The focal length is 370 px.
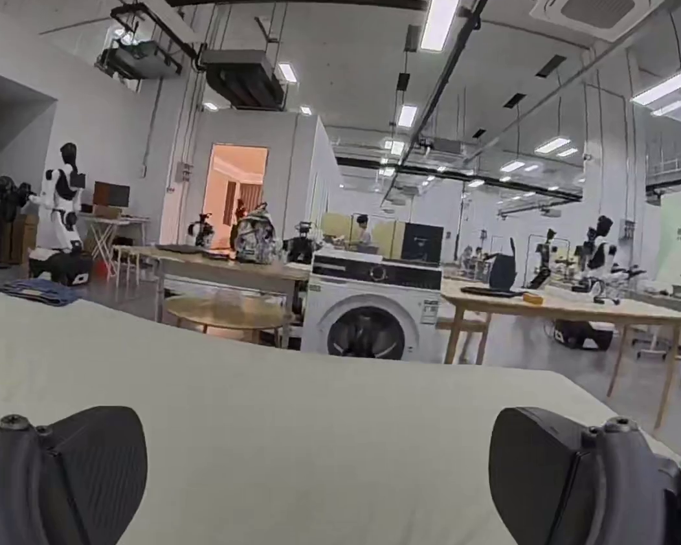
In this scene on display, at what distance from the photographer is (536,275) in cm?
630.4

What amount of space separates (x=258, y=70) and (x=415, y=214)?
5.065 meters

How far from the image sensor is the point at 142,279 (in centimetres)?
455.7

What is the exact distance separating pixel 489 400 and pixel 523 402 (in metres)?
0.100

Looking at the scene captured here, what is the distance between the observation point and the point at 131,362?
2.616 feet

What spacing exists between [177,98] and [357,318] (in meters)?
6.036

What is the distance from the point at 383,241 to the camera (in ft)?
27.145

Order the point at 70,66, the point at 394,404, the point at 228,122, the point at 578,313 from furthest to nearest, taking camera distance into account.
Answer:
the point at 228,122 > the point at 70,66 > the point at 578,313 > the point at 394,404

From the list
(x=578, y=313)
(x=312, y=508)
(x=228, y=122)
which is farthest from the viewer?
(x=228, y=122)

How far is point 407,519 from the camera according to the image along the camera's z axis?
1.472 feet

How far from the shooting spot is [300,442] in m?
0.628

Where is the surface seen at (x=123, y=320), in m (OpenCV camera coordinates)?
(-0.716, 0.174, 1.083)

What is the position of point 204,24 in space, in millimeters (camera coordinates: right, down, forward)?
(-2401, -4415, 5258)

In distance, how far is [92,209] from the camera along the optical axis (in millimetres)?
4790

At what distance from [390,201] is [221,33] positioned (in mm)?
5419

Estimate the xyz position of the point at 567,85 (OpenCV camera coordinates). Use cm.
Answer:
(427.0, -332.3, 538.6)

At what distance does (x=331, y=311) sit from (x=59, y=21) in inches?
347.85

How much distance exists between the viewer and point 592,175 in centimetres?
575.5

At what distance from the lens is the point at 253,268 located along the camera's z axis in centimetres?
173.3

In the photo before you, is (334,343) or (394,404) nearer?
(394,404)

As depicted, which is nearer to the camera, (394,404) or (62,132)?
(394,404)

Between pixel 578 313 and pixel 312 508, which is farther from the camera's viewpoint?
pixel 578 313

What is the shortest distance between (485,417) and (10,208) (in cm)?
522.8
